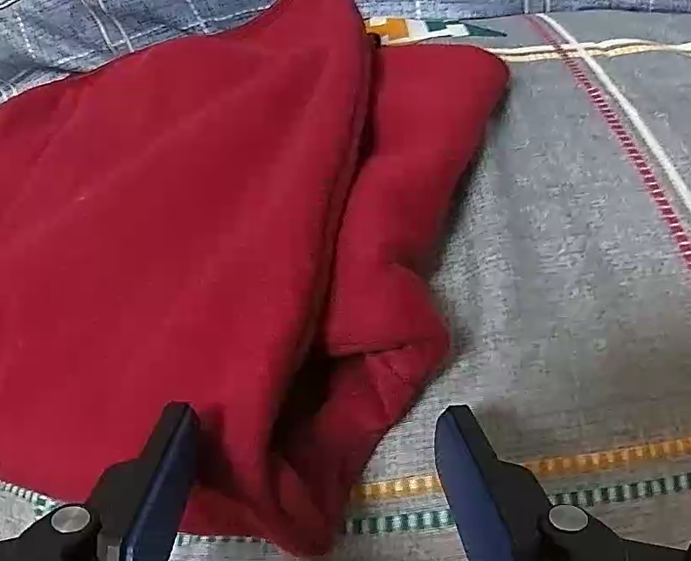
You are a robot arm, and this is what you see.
### Which is farther out, the spot at pixel <501, 296> or the spot at pixel <427, 543>?
spot at pixel <501, 296>

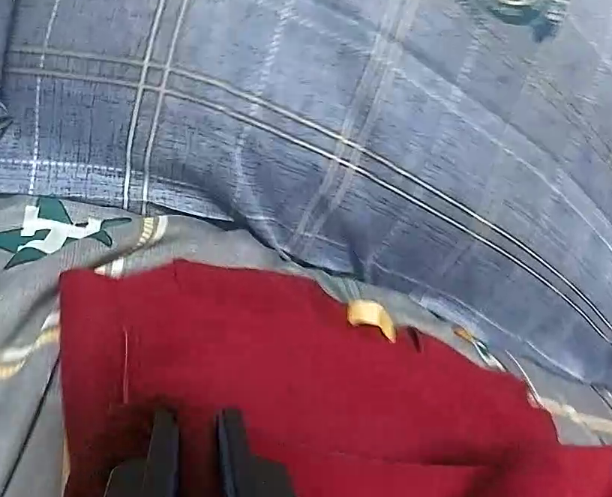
### Which is farther out, the spot at pixel <34, 471> or the spot at pixel <55, 122>?
spot at pixel <55, 122>

